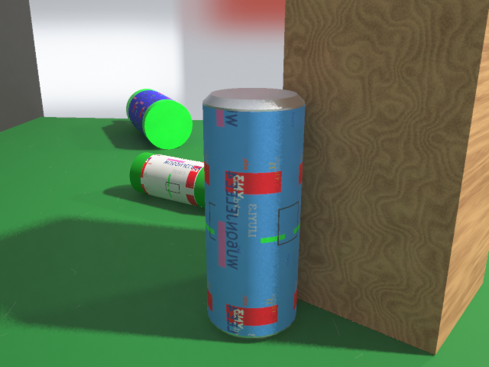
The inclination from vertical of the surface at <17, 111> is 0°.
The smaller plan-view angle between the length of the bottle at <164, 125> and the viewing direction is 23°.
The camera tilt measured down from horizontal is 18°.
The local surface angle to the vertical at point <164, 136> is 0°.
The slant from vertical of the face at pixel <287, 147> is 0°.
